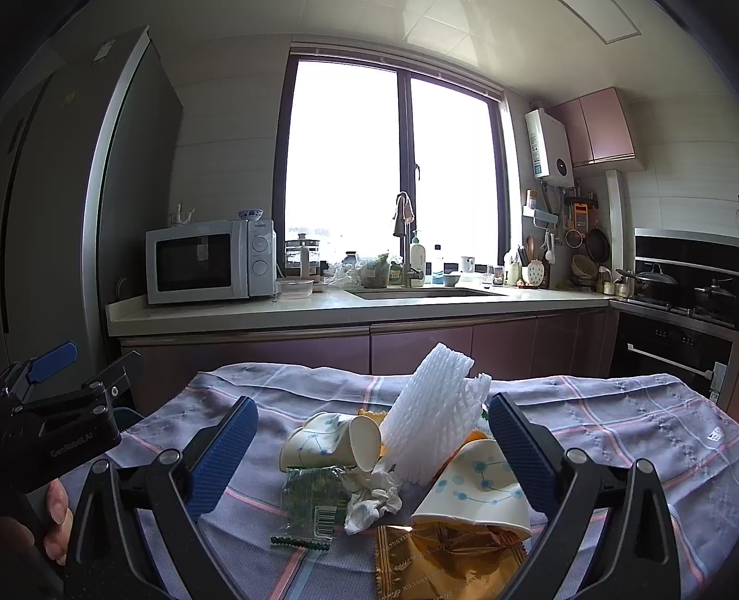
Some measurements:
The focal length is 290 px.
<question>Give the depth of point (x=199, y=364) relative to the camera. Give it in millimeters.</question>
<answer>approximately 638 millimeters</answer>
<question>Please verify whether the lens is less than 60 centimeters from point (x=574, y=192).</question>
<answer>no</answer>
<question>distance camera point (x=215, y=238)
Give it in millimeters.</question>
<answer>approximately 763 millimeters</answer>
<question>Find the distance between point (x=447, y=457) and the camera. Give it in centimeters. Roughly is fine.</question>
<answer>approximately 21 centimeters</answer>
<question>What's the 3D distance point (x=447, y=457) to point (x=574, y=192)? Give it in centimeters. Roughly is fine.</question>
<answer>approximately 233 centimeters</answer>
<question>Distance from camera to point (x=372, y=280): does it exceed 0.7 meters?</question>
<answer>yes</answer>
